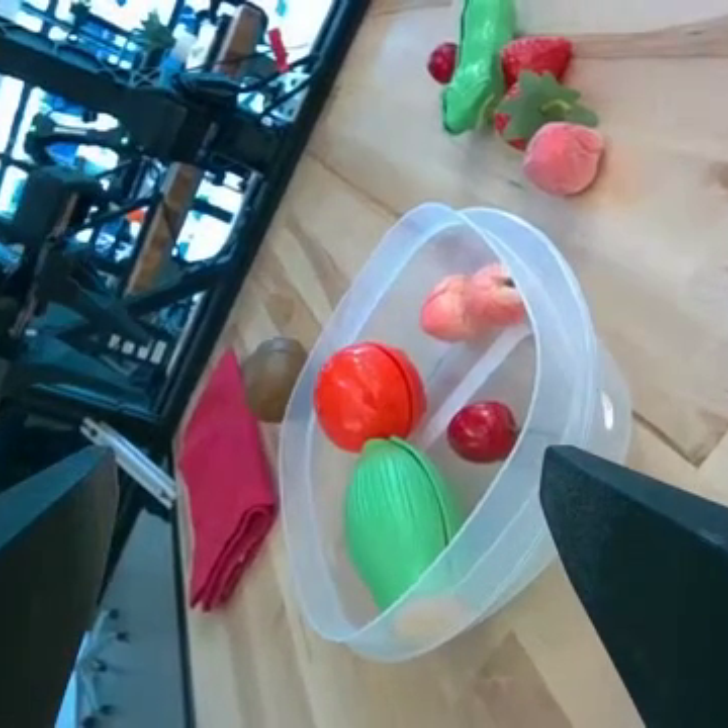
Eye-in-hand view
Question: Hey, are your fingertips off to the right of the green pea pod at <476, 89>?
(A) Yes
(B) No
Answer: (B)

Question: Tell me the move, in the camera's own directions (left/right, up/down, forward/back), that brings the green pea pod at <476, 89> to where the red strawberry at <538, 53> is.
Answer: Right: 0.020 m / up: 0.003 m / back: 0.037 m.

